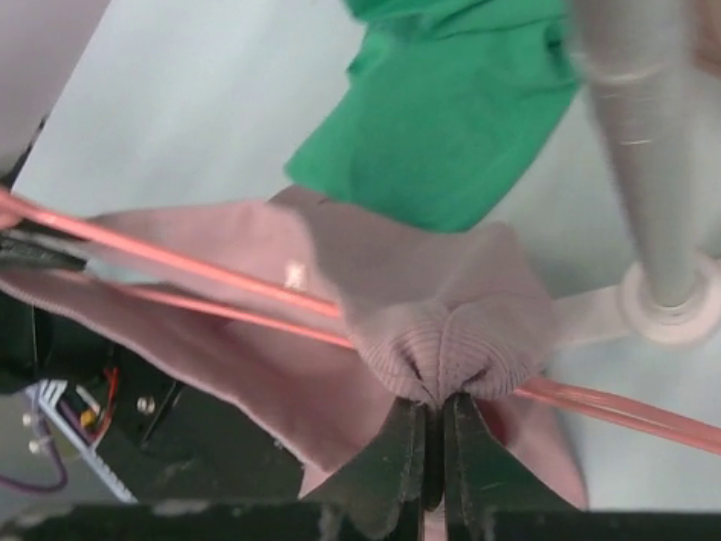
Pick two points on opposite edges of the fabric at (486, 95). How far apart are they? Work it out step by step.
Actual span ≈ 15.1 cm
Opposite edges: (348, 69), (564, 110)
Span in the image = √((564 - 348)² + (110 - 69)²) = 220 px
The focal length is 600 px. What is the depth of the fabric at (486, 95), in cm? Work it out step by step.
Depth = focal length × actual span / span in the image = 600 × 15.1 / 220 = 41.2 cm
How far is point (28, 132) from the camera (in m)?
0.667
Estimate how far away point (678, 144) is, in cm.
15.3
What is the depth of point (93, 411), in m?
0.516
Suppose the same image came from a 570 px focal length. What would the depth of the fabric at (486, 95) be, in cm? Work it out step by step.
Depth = focal length × actual span / span in the image = 570 × 15.1 / 220 = 39.1 cm
